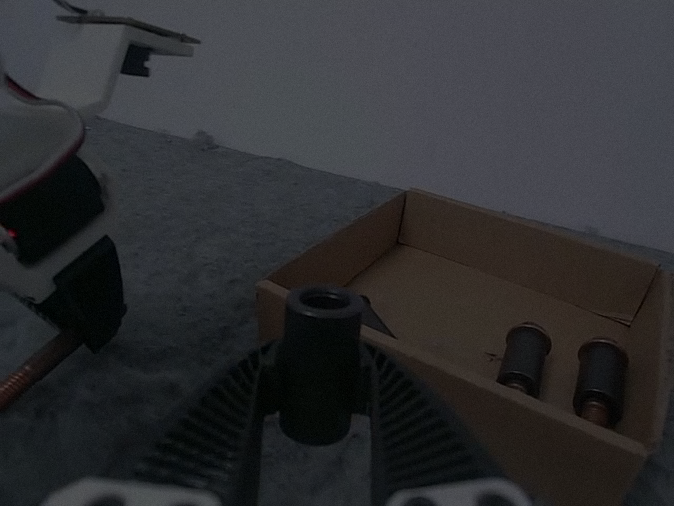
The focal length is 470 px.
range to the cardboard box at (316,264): 24.6 centimeters
